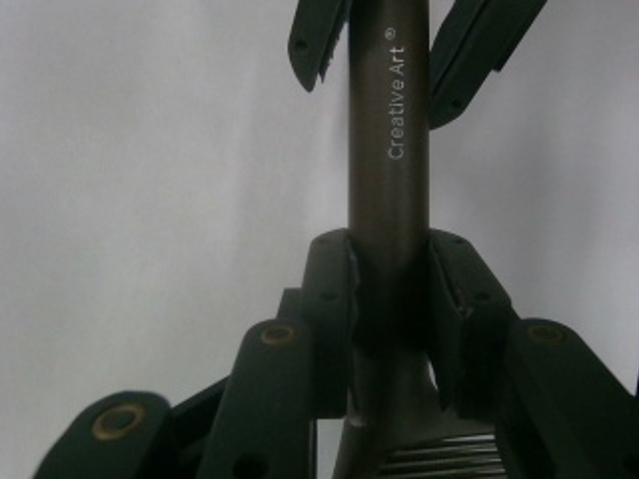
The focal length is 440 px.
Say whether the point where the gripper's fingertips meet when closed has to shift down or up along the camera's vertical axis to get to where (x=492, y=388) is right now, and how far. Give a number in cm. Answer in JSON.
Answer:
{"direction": "down", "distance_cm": 1.7}

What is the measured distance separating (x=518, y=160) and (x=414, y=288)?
0.307 ft

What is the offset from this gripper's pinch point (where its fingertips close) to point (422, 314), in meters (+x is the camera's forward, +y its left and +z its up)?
(-0.028, -0.004, -0.007)

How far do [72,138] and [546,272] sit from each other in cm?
16.8

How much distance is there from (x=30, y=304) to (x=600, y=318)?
0.630 ft

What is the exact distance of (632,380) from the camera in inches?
5.72

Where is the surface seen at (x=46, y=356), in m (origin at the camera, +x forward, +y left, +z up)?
(0.143, 0.087, -0.037)

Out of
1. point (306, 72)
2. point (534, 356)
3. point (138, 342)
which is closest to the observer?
point (534, 356)

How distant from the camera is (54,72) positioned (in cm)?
14.9

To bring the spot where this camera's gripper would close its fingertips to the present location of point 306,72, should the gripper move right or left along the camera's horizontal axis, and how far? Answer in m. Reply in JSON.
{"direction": "left", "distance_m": 0.020}

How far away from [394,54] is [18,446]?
15.8 centimetres

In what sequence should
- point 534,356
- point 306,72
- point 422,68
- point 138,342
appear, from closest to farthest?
point 534,356
point 422,68
point 306,72
point 138,342

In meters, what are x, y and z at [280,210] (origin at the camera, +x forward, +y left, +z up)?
(0.148, 0.013, 0.010)

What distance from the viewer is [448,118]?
0.347 feet

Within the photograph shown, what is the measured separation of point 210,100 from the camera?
0.15m

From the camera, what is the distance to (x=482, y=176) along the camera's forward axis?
0.15 meters

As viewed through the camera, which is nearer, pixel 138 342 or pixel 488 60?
pixel 488 60

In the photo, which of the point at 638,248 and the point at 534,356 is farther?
the point at 638,248

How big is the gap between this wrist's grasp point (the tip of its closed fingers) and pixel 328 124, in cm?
6.2

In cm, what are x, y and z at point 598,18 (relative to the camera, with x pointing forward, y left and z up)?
(15.5, -10.5, 8.3)

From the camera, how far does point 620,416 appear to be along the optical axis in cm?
4.8

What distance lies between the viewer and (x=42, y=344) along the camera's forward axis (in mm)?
143

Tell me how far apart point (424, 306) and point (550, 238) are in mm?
90

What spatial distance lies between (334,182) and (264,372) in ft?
0.32

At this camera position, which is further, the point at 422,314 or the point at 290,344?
the point at 422,314

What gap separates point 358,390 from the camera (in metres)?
0.09

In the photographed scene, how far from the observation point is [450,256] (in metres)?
0.08
